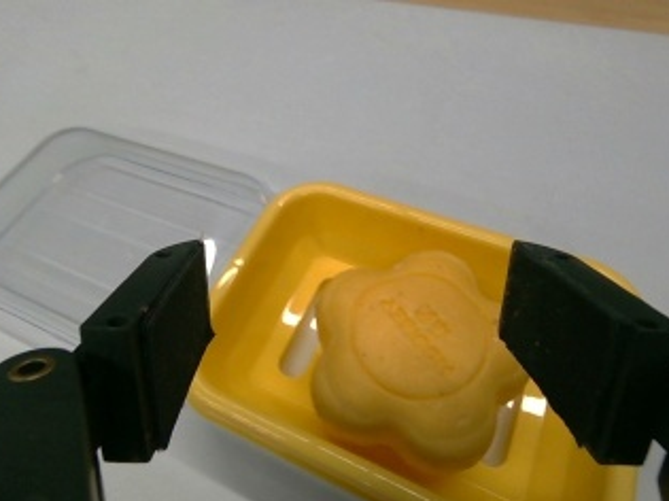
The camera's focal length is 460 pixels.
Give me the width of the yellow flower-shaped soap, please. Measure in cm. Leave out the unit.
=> 6.1
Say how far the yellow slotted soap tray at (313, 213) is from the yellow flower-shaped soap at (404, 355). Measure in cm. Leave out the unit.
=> 7.2
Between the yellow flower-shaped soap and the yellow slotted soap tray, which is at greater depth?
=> yellow slotted soap tray
